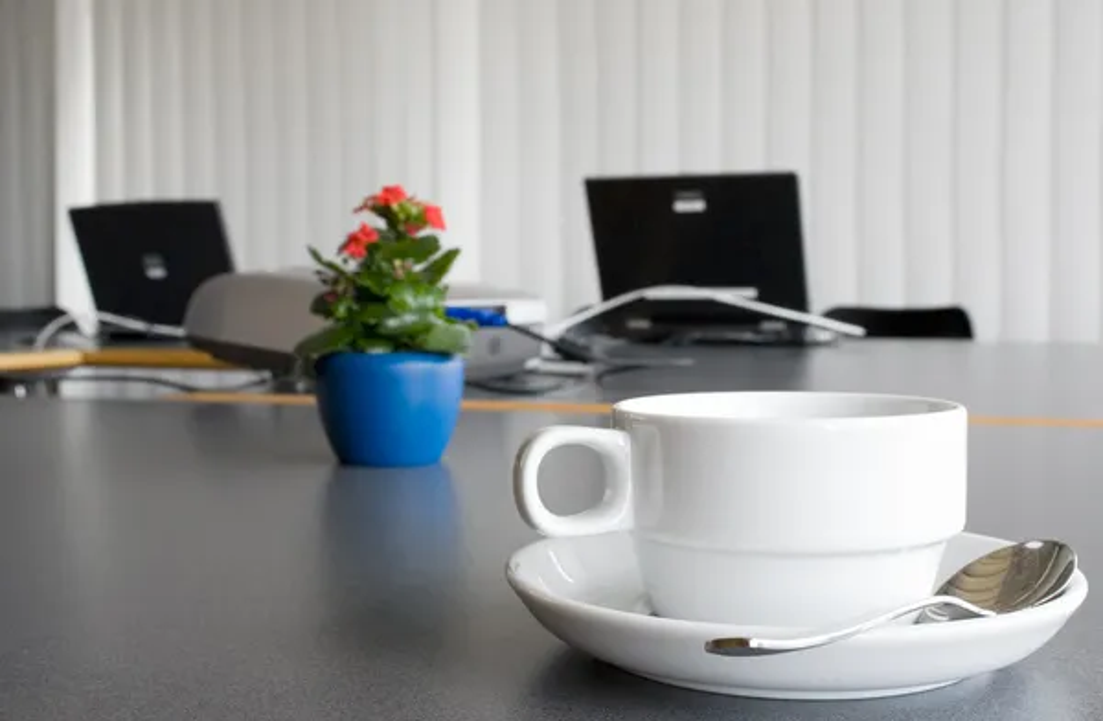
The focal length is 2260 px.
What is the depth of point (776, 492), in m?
0.58
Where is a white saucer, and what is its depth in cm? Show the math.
Position in the image: (831, 672)
Edges: (523, 600), (1035, 650)
Size in pixels = sqrt((1035 - 523)^2 + (650 - 600)^2) = 514 px
Real size: about 12.8 cm
Depth = focal length * real size / size in pixels = 2260 * 12.8 / 514 = 56.3 cm
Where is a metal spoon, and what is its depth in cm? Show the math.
Position in the image: (951, 600)
Edges: (708, 652), (1072, 563)
Size in pixels = sqrt((1072 - 708)^2 + (652 - 563)^2) = 375 px
Real size: about 10.0 cm
Depth = focal length * real size / size in pixels = 2260 * 10.0 / 375 = 60.3 cm
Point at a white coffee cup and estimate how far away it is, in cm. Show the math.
Position in the image: (771, 499)
Edges: (517, 492), (962, 506)
Size in pixels = sqrt((962 - 517)^2 + (506 - 492)^2) = 445 px
Real size: about 11.6 cm
Depth = focal length * real size / size in pixels = 2260 * 11.6 / 445 = 58.9 cm
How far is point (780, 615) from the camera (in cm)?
59.1
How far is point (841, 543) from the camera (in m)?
0.58
